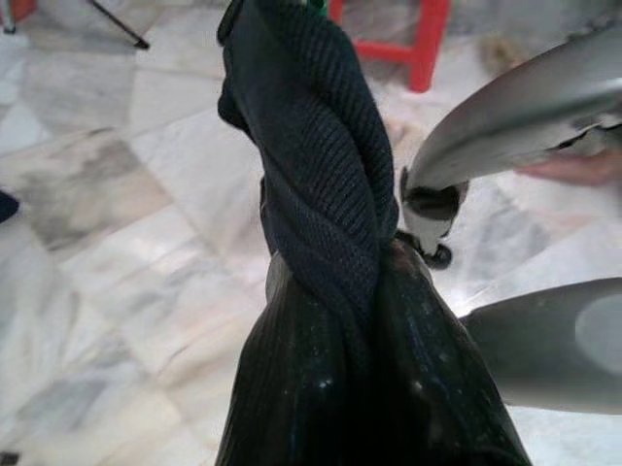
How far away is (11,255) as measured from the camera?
909 millimetres

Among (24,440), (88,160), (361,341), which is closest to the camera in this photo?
(361,341)

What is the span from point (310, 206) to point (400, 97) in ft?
3.39

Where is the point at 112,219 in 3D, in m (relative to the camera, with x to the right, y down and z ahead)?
(-0.484, -0.029, 0.928)

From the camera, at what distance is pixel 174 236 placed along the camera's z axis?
0.91 metres

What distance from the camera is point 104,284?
885 millimetres

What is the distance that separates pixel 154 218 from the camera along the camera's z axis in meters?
0.93

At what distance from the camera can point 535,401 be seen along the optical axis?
30.8 centimetres

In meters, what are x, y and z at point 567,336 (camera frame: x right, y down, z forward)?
(0.177, 0.073, 0.273)

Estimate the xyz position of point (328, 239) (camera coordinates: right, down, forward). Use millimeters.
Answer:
(2, 1, 65)

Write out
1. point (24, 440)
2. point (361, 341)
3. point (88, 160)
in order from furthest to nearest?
1. point (88, 160)
2. point (24, 440)
3. point (361, 341)

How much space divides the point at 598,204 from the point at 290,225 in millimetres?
1081

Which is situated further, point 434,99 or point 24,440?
point 434,99

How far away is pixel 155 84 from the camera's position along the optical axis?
1.04 m

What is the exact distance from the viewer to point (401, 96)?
101.7 centimetres

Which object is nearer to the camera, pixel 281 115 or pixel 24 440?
pixel 281 115

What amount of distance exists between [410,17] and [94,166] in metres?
0.94

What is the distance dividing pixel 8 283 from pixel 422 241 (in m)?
0.93

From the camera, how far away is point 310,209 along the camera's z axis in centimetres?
6.7

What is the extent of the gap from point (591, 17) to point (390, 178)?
1366 millimetres

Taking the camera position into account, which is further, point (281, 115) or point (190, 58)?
point (190, 58)

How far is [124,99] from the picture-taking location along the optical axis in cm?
102.4

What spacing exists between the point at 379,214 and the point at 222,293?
84.0cm
